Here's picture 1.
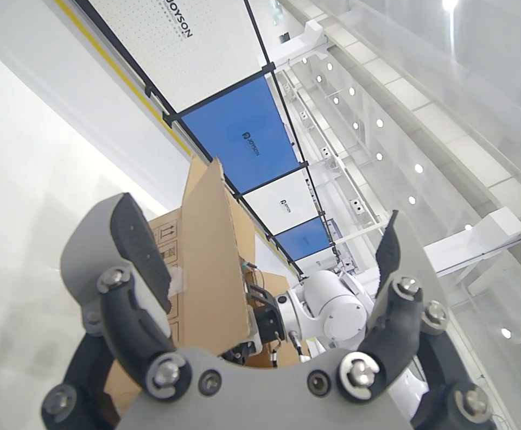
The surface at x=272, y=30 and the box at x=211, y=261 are 12.69 meters apart.
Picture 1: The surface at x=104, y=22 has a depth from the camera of 1.74 meters.
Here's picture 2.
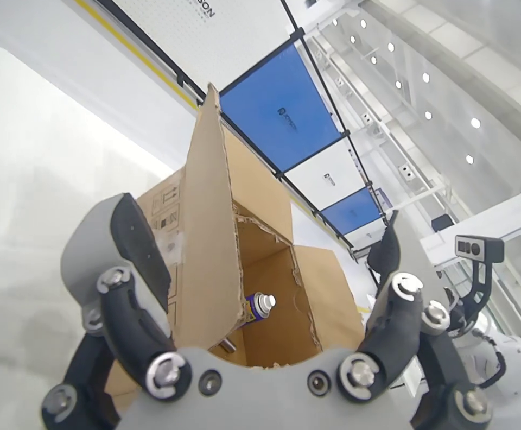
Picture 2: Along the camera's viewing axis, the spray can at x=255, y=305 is 0.45 meters out.
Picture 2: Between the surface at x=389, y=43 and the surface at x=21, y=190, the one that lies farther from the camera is the surface at x=389, y=43.
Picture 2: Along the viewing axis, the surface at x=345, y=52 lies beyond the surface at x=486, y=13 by 3.73 meters.
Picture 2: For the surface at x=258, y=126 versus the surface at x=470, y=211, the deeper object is the surface at x=470, y=211.
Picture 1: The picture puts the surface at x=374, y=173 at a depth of 9.99 meters.
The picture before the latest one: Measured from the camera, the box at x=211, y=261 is 0.27 meters away.
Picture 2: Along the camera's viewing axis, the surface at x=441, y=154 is 8.42 meters out.
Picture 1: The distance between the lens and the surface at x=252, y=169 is 3.28 meters.
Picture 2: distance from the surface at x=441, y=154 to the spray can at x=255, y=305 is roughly 10.31 meters
